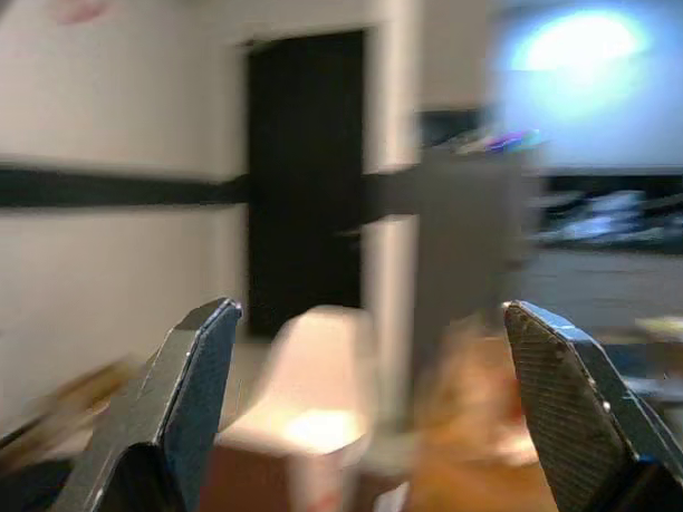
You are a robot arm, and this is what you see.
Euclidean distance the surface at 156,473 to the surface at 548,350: 7 centimetres.
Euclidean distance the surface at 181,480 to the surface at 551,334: 7 centimetres.
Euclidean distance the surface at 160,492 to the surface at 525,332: 8 centimetres.
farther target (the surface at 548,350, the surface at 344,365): The surface at 344,365.
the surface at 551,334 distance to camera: 9 centimetres.
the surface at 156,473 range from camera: 7 centimetres.
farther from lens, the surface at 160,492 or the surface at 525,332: The surface at 525,332.
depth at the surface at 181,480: 7 centimetres.
